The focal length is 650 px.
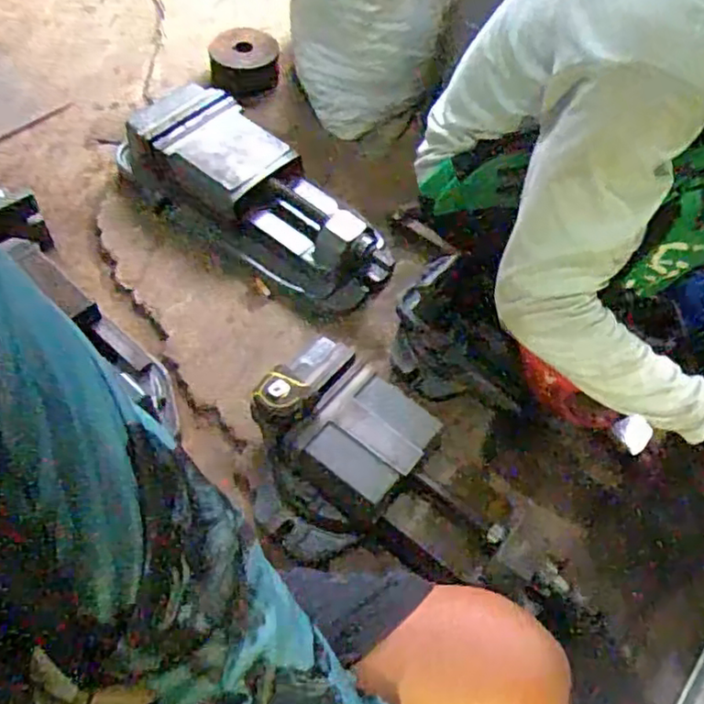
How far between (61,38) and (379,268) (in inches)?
45.07

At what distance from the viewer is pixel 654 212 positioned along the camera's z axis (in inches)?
24.09

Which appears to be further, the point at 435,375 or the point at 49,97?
the point at 49,97

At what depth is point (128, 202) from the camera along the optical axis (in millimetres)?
1262

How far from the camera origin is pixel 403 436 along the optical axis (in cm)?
88.8

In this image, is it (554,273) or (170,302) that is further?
(170,302)

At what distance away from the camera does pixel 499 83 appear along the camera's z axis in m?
0.75

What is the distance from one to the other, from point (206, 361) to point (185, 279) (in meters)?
0.21

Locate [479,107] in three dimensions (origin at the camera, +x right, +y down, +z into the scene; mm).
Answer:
(157, -300, 794)

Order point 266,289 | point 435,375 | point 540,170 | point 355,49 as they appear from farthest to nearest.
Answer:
point 355,49, point 266,289, point 435,375, point 540,170

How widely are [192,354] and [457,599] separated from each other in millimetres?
785

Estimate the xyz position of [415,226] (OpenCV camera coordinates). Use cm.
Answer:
(12.7, -25.0, 128.9)

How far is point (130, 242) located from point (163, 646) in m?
1.09

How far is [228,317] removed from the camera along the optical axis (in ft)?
4.04

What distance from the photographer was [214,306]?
1241 millimetres

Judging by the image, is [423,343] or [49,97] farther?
[49,97]

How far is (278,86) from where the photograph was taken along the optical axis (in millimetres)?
1509

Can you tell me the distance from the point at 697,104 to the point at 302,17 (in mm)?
1018

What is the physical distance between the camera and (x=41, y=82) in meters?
1.48

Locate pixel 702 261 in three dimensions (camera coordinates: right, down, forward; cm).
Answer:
(36.0, -9.3, 66.3)

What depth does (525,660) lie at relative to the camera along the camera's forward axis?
0.47 m

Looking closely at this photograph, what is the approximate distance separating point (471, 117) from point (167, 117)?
67.3 centimetres

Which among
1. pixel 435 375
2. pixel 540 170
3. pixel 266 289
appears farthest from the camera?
pixel 266 289
